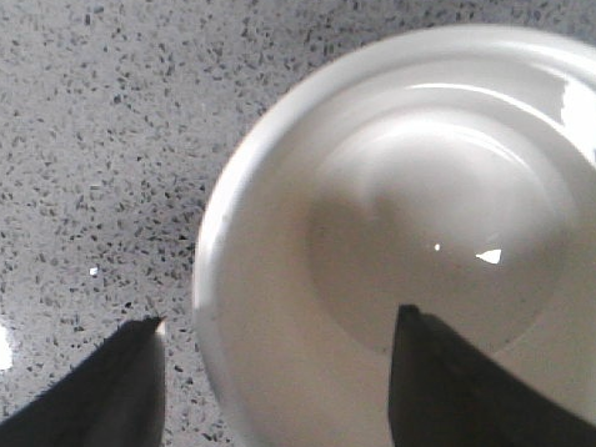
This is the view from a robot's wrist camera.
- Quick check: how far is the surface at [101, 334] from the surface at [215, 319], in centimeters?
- 9.3cm
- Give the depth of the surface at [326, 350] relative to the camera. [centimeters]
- 18.3cm
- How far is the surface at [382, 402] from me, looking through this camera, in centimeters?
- 17.6cm
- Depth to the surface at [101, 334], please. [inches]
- 8.3in
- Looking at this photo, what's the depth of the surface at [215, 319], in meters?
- 0.134m
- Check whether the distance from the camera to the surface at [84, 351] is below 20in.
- yes
